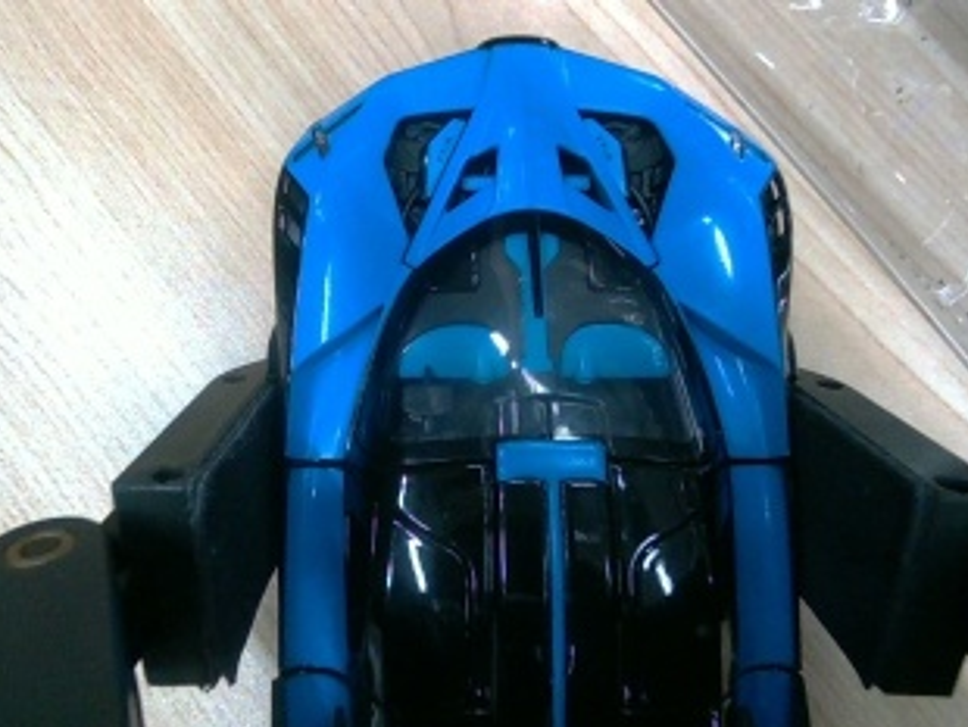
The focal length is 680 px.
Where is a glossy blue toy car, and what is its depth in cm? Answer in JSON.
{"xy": [532, 257], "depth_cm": 7.4}
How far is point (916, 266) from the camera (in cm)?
11.2
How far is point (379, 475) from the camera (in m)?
0.072
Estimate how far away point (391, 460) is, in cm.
7.1
